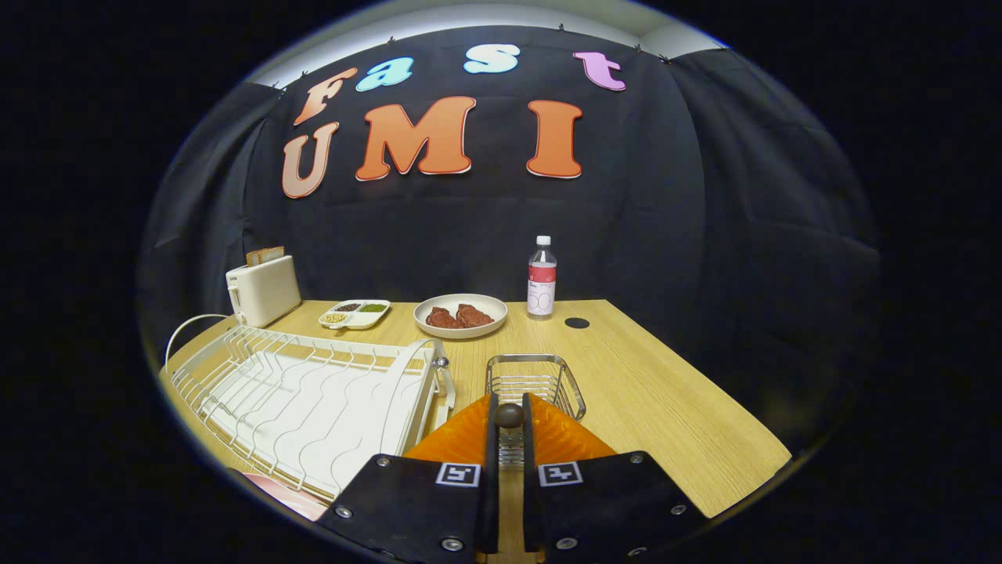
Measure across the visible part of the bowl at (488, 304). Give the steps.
Real size ~ 18.9 cm
Opposite edges: (414, 316), (506, 316)
Size in pixels = 506 - 414 = 92 px
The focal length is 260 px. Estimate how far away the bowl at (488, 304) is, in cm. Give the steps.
Distance = focal length * real size / size in pixels = 260 * 18.9 / 92 = 53.4 cm
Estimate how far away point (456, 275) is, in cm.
69.0
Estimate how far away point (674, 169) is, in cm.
58.8
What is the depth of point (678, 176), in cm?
59.5
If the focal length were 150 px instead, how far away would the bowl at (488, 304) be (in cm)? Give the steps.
Distance = focal length * real size / size in pixels = 150 * 18.9 / 92 = 30.8 cm
